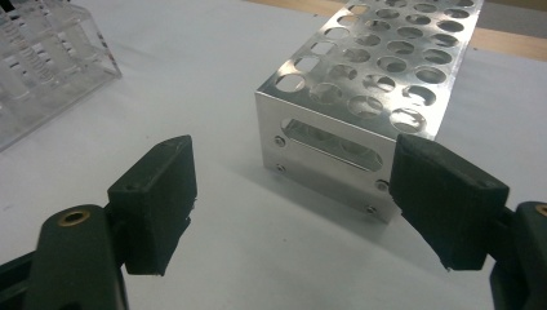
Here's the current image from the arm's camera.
(1) Ranking the metal rack near <361, 103> and the point at <532, 44> by distance from the camera, which comes out farther?
Solution: the point at <532, 44>
(2) Could you work out the distance between the point at <369, 221> and the metal rack near <361, 103>, in cm?
Solution: ~8.3 cm
(3) How far away does the point at <272, 255> sit from the point where this was shot, in cm?
Solution: ~17.8 cm
(4) Now find how far the point at <272, 255> is from the point at <367, 101>. Use cm.
Solution: ~11.0 cm
(5) How far from the point at <337, 282> is the point at <80, 44>, in cm?
Solution: ~31.3 cm
(6) Calculate the distance from the point at <461, 172> to the point at <532, 44>. Use cm.
Solution: ~42.1 cm
